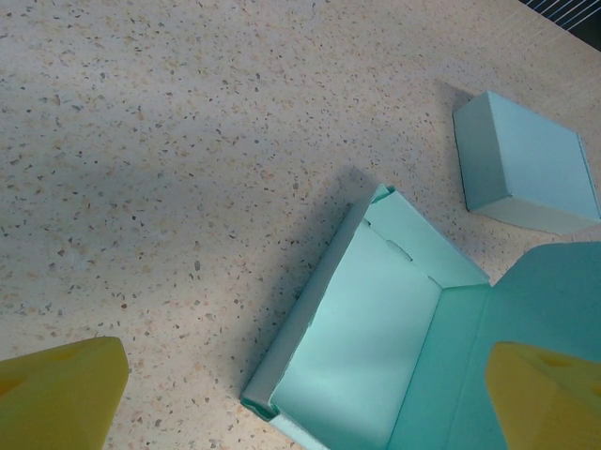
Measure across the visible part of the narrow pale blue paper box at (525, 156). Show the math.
Actual size ≈ 12.4 cm
Edge pixels: (517, 104), (536, 229)
Size in pixels = √((536 - 517)² + (229 - 104)²) = 126 px
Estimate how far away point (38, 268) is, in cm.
16.6
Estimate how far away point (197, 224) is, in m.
0.21
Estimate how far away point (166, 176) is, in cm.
20.6
